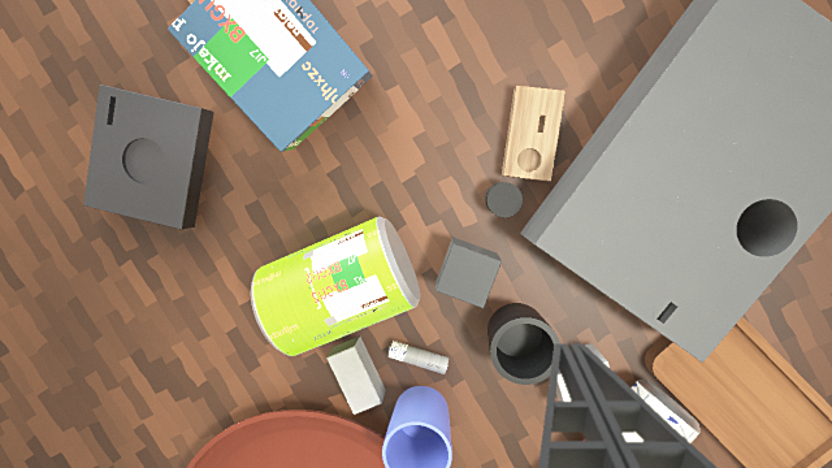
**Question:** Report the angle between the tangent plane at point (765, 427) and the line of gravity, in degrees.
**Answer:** around 90°

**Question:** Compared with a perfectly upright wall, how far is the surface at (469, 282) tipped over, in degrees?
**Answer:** around 90°

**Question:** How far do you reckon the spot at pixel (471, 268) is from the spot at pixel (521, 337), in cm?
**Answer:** around 8.4 cm

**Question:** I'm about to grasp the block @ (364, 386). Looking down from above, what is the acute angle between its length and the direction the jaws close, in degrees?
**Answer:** around 66°

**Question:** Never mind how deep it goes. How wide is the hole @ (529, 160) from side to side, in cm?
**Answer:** around 1.8 cm

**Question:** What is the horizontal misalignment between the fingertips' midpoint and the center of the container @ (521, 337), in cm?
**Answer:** around 9.0 cm

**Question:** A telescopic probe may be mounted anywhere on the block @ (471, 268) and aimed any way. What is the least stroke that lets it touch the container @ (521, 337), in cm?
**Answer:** around 1.7 cm

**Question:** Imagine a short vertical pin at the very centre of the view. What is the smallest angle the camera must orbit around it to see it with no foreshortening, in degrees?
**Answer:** around 82°

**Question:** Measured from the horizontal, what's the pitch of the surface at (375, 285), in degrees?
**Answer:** around 7°

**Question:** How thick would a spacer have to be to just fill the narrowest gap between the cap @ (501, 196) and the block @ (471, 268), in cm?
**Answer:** around 3.0 cm

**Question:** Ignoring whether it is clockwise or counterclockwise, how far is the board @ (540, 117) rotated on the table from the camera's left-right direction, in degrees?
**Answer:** around 83°

